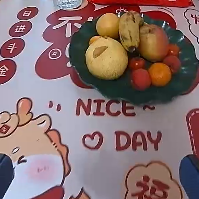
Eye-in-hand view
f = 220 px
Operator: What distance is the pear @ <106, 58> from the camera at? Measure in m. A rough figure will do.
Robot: 0.32 m
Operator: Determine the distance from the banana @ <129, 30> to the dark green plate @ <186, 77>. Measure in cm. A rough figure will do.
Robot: 13 cm
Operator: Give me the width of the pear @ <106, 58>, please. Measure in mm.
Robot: 68 mm
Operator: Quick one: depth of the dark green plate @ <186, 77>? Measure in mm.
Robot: 343 mm
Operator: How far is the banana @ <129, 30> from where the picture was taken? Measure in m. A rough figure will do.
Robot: 0.33 m
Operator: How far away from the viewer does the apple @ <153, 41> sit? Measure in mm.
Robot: 340 mm
